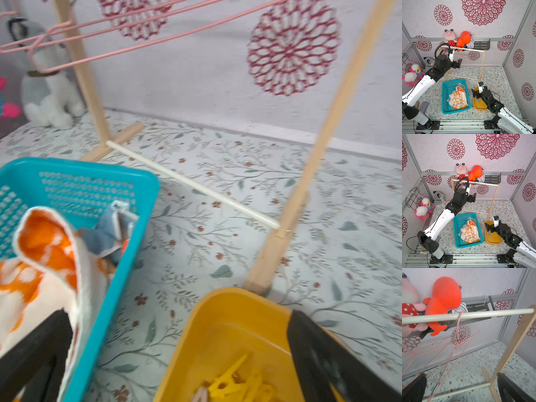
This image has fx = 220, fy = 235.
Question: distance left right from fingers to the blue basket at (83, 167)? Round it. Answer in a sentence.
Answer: Centering the tool tip on the blue basket at (83, 167) calls for a sideways translation of 6 inches left.

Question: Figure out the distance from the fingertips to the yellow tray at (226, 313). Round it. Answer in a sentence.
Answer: The separation between the fingertips and the yellow tray at (226, 313) measures 8 inches.

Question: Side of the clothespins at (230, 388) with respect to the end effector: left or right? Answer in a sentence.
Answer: The clothespins at (230, 388) lie to the gripper's right.

